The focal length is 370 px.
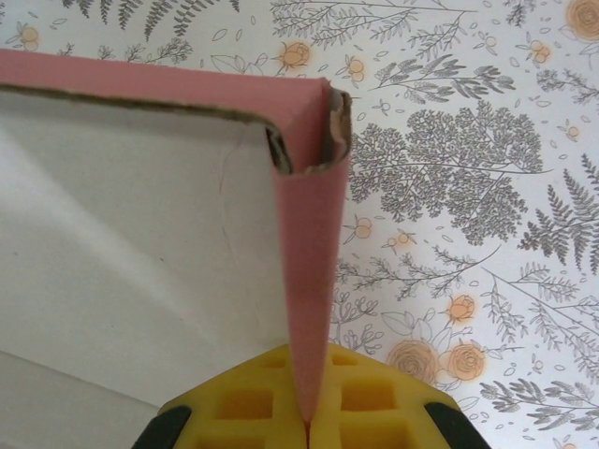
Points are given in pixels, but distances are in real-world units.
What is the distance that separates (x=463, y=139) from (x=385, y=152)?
0.061 meters

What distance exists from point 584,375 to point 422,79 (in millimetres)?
254

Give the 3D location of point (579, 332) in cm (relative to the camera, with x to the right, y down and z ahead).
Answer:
(21.0, 8.2, 27.3)

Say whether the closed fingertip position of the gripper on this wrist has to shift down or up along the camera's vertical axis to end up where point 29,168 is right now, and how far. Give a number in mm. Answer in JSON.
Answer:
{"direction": "up", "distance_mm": 50}

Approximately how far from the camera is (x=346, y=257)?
261 millimetres

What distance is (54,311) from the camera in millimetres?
112

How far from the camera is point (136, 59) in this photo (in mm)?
254

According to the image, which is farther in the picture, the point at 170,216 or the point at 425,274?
the point at 425,274

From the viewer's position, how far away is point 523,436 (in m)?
0.267

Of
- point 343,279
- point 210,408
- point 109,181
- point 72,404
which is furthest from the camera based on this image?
point 343,279

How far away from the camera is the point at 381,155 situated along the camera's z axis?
0.874ft

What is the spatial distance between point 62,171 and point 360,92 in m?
0.219

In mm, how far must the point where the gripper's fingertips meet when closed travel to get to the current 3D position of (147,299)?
49

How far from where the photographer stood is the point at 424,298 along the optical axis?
0.265 m

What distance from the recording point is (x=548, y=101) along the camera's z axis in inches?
10.97

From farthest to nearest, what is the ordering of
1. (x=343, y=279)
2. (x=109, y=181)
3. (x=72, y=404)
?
(x=343, y=279) > (x=72, y=404) > (x=109, y=181)

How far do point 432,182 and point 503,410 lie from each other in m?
0.176

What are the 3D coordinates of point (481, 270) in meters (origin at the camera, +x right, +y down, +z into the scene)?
(0.133, 0.034, 0.269)

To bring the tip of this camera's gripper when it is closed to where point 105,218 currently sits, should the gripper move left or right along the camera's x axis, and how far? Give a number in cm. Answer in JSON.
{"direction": "left", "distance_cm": 5.3}

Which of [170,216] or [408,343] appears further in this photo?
[408,343]

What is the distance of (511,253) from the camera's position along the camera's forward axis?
27.1cm

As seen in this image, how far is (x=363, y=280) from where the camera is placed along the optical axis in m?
0.262

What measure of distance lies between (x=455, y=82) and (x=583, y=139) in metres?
0.111

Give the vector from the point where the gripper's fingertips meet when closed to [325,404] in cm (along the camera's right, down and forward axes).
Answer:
(0.3, -0.4, -3.0)

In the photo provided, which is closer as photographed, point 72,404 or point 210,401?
point 210,401

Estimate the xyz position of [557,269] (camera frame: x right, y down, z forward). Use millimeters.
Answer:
(193, 35, 274)

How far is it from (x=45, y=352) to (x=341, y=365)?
0.104 m
